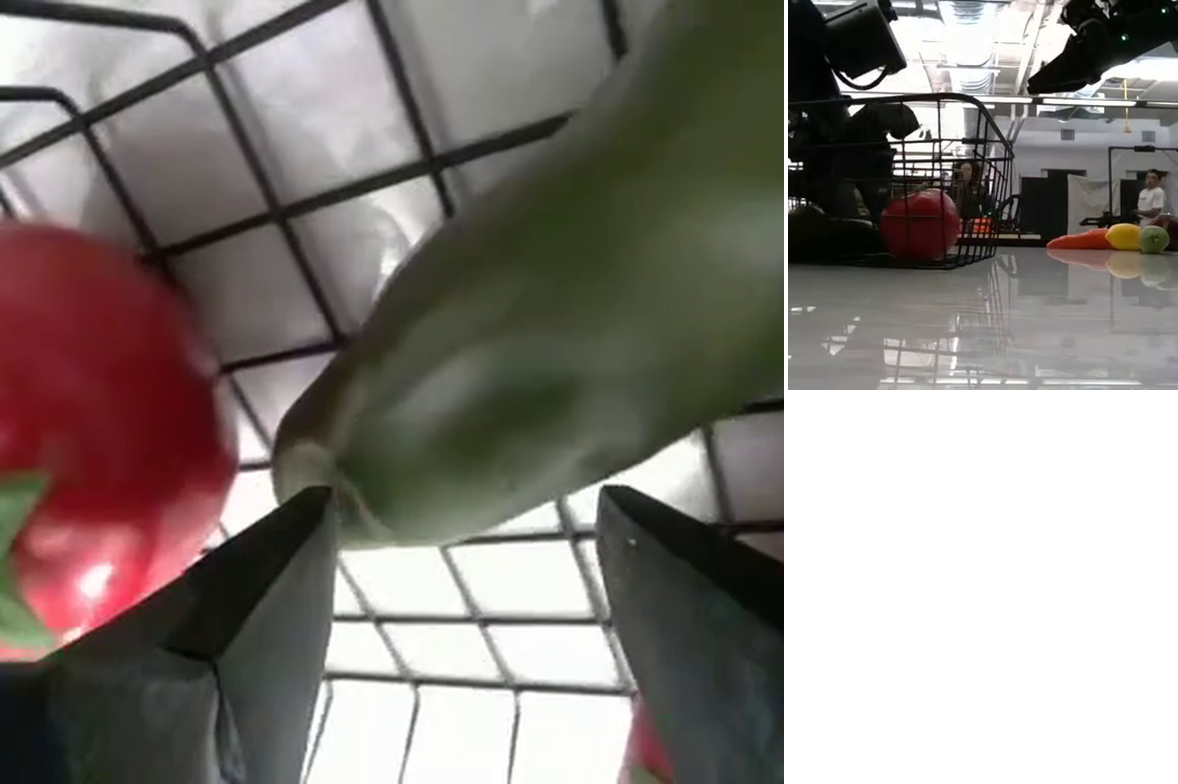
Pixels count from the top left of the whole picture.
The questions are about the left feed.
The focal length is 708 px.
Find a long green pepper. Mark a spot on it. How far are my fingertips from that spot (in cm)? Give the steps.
Where the fingertips would meet: at (466, 521), depth ≈ 11.0 cm
Long green pepper: at (678, 243), depth ≈ 8.7 cm
Ahead = object depth - fingertip depth = 8.7 - 11.0 = -2.3 cm
Right of the fingertips ≈ 2.4 cm
Down from the fingertips ≈ -3.8 cm
Distance = sqrt(ahead^2 + right^2 + down^2) = sqrt((-2.3)^2 + 2.4^2 + (-3.8)^2) = 5.0 cm
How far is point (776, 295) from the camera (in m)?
0.088
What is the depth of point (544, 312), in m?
0.094
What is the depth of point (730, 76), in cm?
8.1
